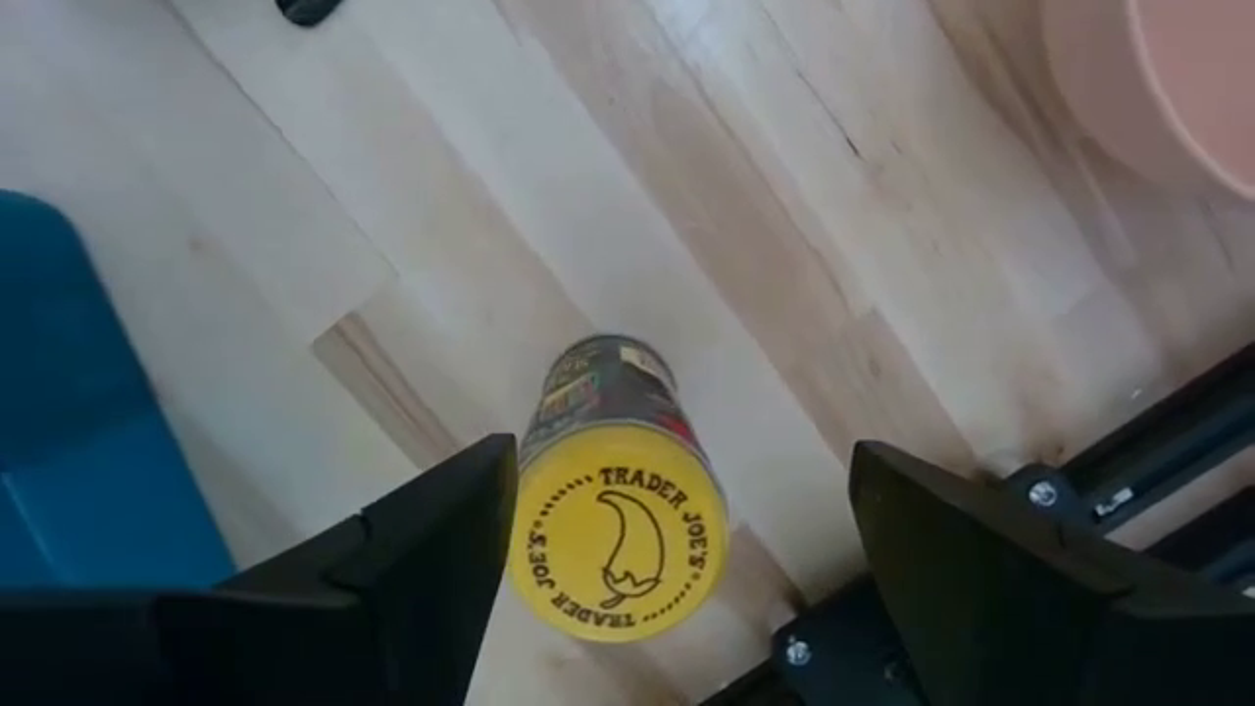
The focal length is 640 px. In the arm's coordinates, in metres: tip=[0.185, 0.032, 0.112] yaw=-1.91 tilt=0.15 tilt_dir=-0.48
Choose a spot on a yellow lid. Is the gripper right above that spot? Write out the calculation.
Yellow lid: at (618, 534)
Spot straight below the gripper: (669, 404)
Offset right in the image ≈ -0.012 m
Offset up in the image ≈ -0.022 m
Image right, in the arm's axes = (cos(yaw), sin(yaw)) = (cos(-1.91), sin(-1.91)) = (-0.333, -0.943)
Image up, in the arm's axes = (-sin(yaw), cos(yaw)) = (0.943, -0.333)
Move = offset right × image right + offset up × image up = -0.012 × (-0.333, -0.943) + (-0.022) × (0.943, -0.333) = (-0.017, 0.019) m
New position = tip + move = (0.185, 0.032) + (-0.017, 0.019) = (0.168, 0.051) m
Distance to move = √((-0.017)² + 0.019²) = 0.025 m
Lined up (within 0.02 m)? 0.025 ≥ 0.02, so no
